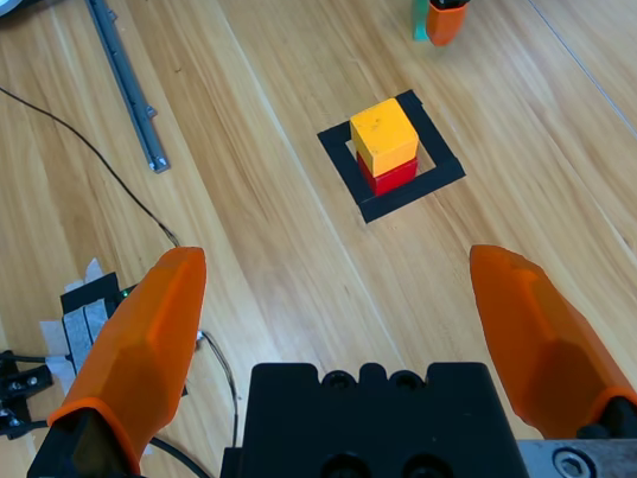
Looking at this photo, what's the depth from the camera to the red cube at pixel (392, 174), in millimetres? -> 398
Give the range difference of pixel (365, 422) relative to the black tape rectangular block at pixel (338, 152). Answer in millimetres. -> -370
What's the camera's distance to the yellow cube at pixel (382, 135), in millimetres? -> 358
